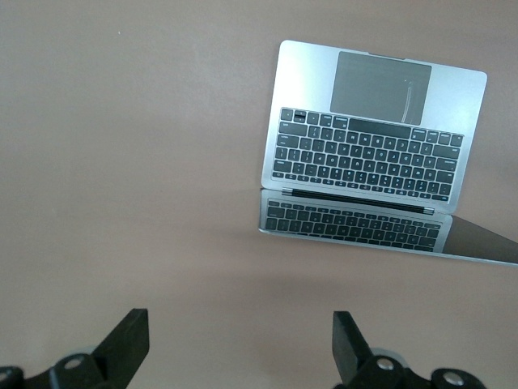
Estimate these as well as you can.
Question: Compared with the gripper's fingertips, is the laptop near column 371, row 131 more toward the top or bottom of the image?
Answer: top

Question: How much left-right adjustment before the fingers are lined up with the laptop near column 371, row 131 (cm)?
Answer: right: 17.0 cm

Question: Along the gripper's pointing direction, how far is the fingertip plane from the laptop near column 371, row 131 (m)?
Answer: 0.306 m

